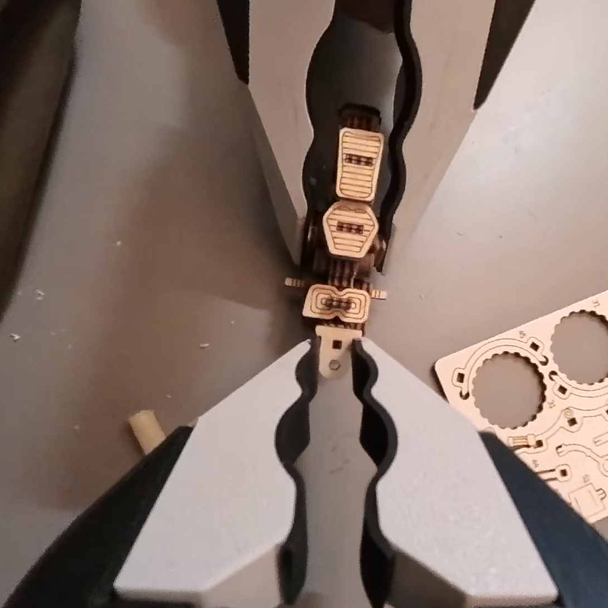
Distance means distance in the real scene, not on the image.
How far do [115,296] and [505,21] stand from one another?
169 millimetres

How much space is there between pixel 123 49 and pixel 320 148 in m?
0.096

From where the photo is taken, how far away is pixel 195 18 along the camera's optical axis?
0.764 feet

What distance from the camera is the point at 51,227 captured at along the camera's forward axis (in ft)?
0.674

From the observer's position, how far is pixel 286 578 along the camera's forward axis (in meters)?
0.066

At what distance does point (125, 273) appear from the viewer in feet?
0.658

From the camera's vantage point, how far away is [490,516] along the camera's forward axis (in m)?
0.067

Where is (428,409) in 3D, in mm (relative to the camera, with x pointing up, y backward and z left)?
(-24, -96, -28)

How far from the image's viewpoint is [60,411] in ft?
0.604

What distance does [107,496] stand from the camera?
0.076 meters

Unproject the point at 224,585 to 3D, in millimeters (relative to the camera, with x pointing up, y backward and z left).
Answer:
(-41, -59, 11)

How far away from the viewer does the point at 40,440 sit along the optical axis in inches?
7.12

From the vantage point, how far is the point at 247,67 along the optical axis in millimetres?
153

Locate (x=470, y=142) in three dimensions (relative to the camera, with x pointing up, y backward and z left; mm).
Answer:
(72, -219, -78)
